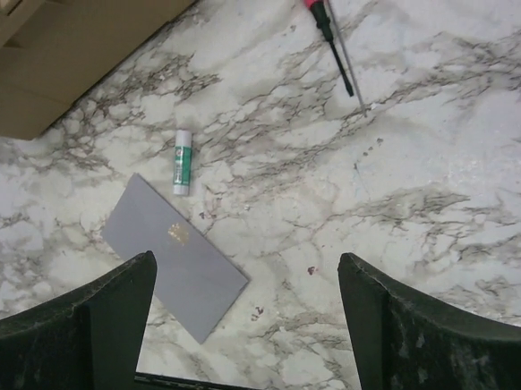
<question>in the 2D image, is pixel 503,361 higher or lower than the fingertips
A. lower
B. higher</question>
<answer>A. lower</answer>
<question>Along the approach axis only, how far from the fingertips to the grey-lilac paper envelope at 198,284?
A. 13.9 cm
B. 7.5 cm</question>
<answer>A. 13.9 cm</answer>
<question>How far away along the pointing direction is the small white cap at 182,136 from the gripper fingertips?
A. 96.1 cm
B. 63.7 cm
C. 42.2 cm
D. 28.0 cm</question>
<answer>D. 28.0 cm</answer>
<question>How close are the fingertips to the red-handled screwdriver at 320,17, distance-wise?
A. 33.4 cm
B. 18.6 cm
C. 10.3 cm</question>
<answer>A. 33.4 cm</answer>
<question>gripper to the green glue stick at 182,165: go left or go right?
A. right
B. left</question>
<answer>B. left</answer>
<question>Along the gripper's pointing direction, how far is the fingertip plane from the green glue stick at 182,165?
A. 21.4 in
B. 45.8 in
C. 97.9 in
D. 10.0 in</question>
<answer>D. 10.0 in</answer>
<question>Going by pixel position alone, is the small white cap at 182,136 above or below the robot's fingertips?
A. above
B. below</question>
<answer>A. above</answer>
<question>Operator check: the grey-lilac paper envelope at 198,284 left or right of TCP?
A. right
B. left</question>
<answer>B. left</answer>
